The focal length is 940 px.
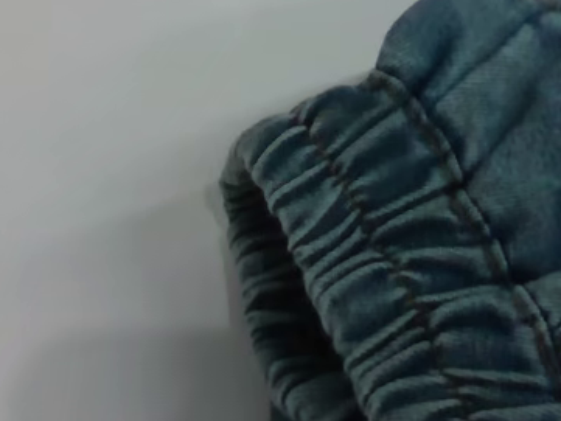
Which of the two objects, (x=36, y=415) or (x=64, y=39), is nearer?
(x=36, y=415)

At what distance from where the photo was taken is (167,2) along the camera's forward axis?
330 mm

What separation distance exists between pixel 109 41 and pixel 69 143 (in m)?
0.044

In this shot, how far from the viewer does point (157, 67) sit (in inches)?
12.35

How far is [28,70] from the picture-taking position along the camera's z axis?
30.9 cm

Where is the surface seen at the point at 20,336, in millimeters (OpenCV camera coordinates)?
(-72, 35, 259)

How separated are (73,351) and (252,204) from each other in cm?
6.4

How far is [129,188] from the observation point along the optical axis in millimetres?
287

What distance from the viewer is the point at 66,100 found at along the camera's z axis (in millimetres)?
304

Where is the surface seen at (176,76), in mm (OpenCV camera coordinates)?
(-34, -44, 312)

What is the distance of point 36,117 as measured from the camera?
29.9 cm

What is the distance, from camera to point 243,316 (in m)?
0.266

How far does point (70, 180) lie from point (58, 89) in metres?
0.037

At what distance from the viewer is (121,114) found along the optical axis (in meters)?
0.302

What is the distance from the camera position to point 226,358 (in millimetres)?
260

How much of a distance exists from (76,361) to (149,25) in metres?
0.125

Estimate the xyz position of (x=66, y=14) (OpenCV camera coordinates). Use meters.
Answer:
(-0.074, -0.068, 0.323)

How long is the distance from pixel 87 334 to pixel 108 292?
1.4 centimetres

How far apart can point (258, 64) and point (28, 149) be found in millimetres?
81
